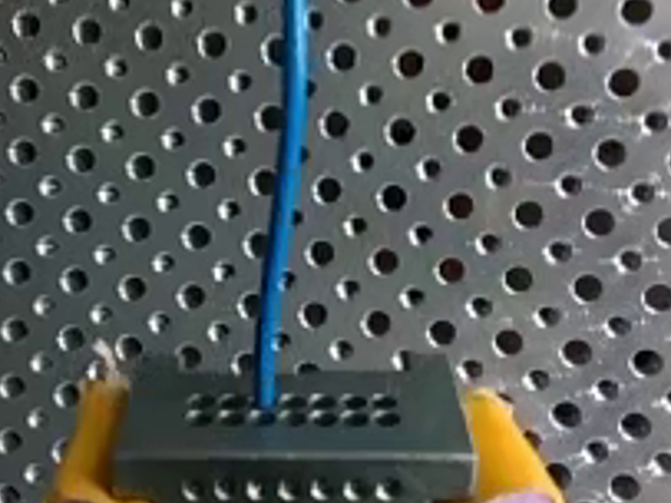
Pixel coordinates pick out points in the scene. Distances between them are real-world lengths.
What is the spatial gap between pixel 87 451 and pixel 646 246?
218 mm

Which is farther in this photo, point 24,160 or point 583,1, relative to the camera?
point 24,160

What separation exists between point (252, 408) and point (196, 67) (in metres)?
0.207

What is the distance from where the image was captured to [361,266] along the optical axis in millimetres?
309

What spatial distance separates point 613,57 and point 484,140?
1.65 inches

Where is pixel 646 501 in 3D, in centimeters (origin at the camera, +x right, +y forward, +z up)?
(9.5, 31.0, -7.7)

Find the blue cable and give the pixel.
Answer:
(282, 183)

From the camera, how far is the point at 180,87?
0.307 metres

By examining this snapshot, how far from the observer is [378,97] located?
0.304 meters

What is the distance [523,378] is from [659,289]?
48mm

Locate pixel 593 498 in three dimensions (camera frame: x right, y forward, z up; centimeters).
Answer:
(8.0, 31.2, -7.6)

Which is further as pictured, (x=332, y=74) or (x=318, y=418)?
(x=332, y=74)

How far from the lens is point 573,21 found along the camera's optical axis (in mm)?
289

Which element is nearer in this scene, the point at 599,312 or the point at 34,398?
the point at 599,312

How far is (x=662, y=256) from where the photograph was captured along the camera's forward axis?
29.7 cm

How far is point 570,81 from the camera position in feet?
0.958

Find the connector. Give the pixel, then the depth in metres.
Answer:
(295, 431), 0.111 metres

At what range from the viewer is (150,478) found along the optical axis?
0.109 m

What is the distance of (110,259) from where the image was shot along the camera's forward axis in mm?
322
